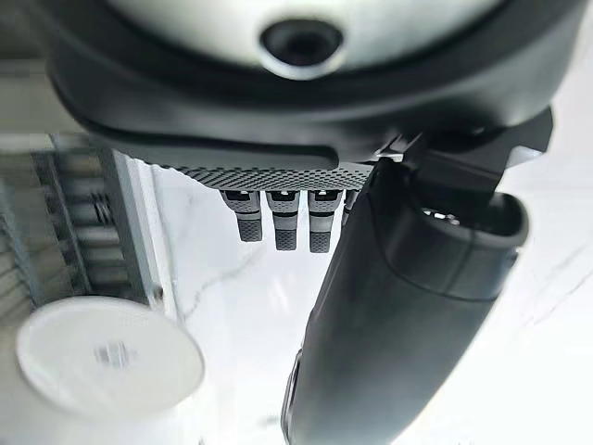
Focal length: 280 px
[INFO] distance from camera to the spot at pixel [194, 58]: 4.9 cm
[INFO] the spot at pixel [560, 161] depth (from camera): 53.1 cm
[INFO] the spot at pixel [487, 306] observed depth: 6.5 cm
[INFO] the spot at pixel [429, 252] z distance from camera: 6.1 cm
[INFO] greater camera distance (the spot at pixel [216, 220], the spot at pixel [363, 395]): The spot at pixel [216, 220]
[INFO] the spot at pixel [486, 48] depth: 4.5 cm
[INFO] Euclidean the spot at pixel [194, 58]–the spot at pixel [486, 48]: 4.9 cm
